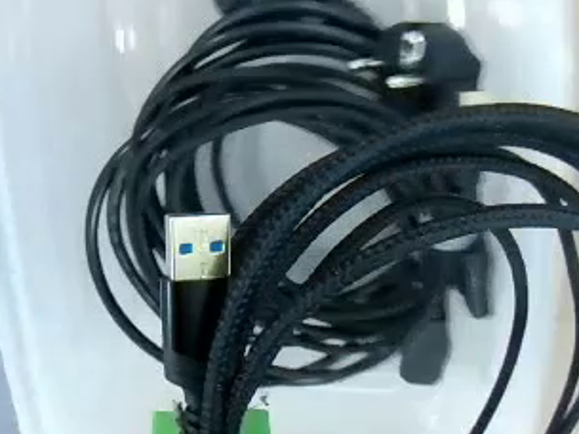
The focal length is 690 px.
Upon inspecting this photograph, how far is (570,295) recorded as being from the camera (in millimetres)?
340

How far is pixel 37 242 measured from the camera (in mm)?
274

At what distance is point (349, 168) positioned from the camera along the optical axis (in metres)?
0.133

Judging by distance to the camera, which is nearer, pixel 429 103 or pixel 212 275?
pixel 212 275

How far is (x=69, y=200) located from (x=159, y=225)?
0.137 feet

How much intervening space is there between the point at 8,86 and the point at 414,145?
0.181m

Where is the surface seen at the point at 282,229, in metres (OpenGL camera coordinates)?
(-0.001, -0.002, -0.128)

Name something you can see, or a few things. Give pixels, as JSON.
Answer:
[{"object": "clear plastic bin", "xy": [19, 257]}, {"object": "coiled black braided cable", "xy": [503, 294]}]

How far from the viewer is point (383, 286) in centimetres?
29.8

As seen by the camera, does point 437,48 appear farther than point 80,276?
No

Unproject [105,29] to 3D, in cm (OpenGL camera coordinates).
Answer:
(-8.6, 9.1, -31.4)

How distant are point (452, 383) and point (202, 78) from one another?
7.91 inches

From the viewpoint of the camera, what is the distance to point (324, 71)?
0.813 ft

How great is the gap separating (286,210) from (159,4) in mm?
224

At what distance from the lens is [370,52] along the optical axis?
24.9 cm

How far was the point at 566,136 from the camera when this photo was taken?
0.144 meters

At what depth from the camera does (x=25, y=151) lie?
0.866 ft

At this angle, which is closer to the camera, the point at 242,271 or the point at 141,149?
the point at 242,271
